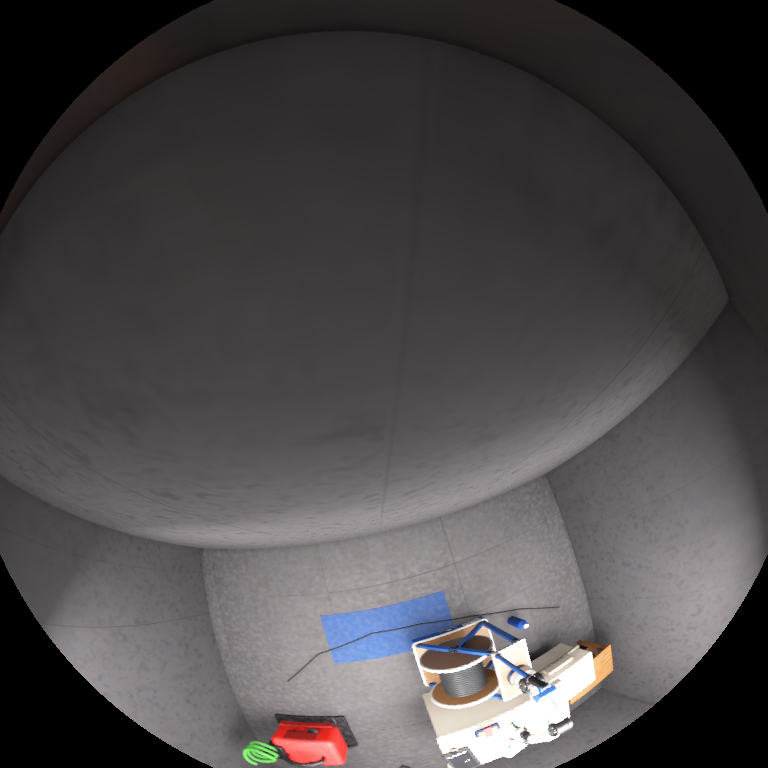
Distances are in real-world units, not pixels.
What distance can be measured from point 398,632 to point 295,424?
2525 mm

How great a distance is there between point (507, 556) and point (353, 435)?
2637 millimetres

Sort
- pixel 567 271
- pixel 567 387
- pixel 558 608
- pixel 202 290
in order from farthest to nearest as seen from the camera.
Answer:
pixel 558 608
pixel 567 387
pixel 567 271
pixel 202 290

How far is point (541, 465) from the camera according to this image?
118.5cm

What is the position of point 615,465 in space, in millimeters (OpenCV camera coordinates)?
(1944, 685, 1415)

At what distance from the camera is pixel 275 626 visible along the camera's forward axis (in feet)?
4.648

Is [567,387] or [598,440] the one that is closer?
[567,387]

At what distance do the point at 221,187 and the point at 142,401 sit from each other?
0.545ft

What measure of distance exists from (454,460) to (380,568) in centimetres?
211.0

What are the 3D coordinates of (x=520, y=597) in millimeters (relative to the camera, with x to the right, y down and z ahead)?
(1340, 2096, 1594)

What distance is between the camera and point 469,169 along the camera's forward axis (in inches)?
3.02

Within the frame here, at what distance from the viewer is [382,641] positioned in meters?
1.413

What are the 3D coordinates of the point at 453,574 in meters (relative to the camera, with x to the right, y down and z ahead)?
(0.643, 1.764, 1.820)

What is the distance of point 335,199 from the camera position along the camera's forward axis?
8.0cm

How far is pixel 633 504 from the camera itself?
3.834 feet

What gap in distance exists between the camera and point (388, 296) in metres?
0.126

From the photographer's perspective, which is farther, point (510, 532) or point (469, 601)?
point (510, 532)

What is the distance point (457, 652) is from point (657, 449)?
2074 mm

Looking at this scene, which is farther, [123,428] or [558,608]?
[558,608]

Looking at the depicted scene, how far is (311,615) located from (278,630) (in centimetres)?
40.1

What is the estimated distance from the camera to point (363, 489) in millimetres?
442

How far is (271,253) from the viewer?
0.091 metres

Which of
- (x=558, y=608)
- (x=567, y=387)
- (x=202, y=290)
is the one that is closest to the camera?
(x=202, y=290)
